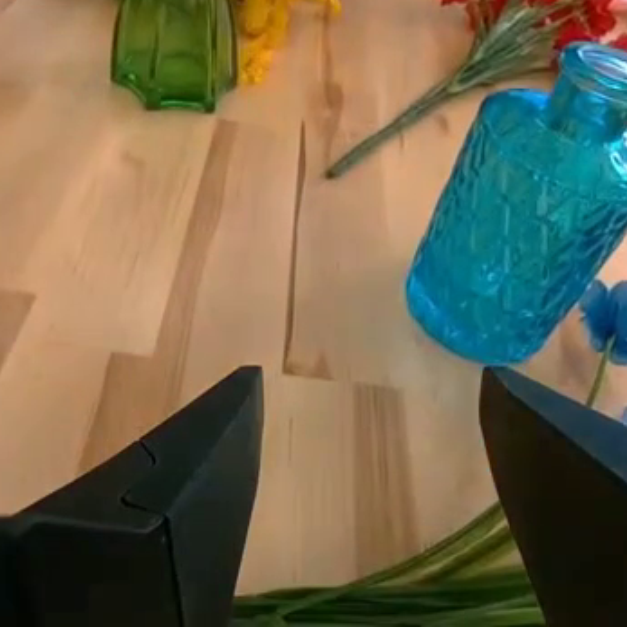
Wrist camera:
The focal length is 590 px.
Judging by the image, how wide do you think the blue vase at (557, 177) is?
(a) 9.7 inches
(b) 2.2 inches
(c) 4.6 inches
b

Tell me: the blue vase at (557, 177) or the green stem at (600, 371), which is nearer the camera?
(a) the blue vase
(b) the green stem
a

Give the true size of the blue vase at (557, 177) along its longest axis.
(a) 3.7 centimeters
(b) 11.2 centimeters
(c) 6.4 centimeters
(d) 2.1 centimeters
b

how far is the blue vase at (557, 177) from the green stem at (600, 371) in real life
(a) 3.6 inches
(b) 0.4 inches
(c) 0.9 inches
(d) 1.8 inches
a

